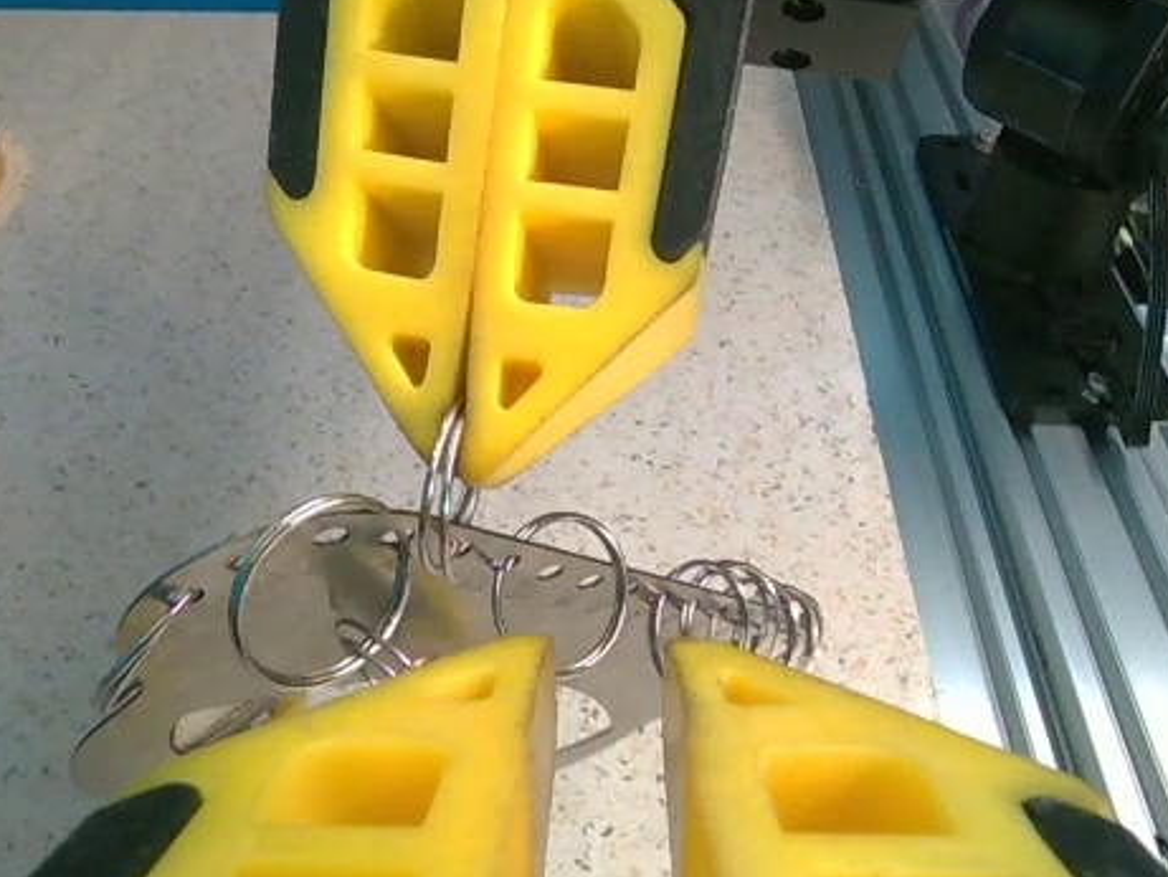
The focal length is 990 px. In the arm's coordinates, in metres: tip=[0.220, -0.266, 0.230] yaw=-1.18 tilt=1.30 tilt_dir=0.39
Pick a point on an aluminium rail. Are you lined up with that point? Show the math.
Aluminium rail: pixel (1085, 515)
Going straight down, the gripper lands: below the image
Gap right in the image ~ 0.177 m
Gap up in the image ~ 0.183 m
Image right, in the arm's axes = (cos(yaw), sin(yaw)) = (cos(-1.18), sin(-1.18)) = (0.381, -0.925)
Image up, in the arm's axes = (-sin(yaw), cos(yaw)) = (0.925, 0.381)
Move = gap right * image right + gap up * image up = 0.177 * (0.381, -0.925) + 0.183 * (0.925, 0.381) = (0.237, -0.094) m
New position = tip + move = (0.220, -0.266) + (0.237, -0.094) = (0.457, -0.360) m
Distance to move = sqrt(0.237**2 + (-0.094)**2) = 0.255 m
Lined up (within 0.02 m)? 0.255 >= 0.02, so no
